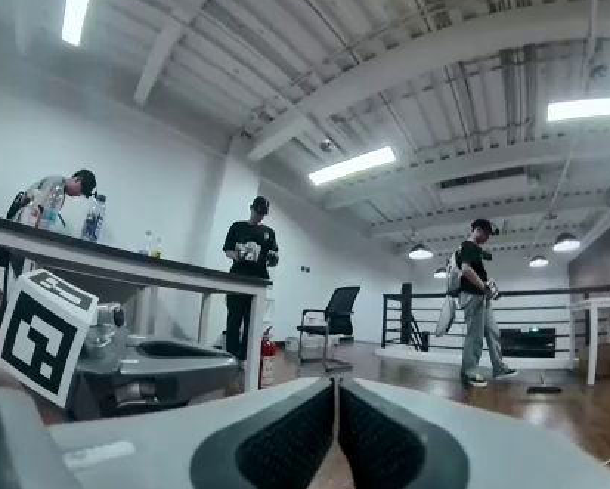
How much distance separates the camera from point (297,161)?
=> roughly 347 centimetres
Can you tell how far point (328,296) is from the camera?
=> roughly 409 centimetres
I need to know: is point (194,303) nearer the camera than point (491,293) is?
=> no
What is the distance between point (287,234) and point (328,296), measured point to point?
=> roughly 143 centimetres
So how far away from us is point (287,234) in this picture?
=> roughly 362 centimetres
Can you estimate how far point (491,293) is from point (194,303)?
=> roughly 303 centimetres
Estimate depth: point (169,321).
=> roughly 227 centimetres
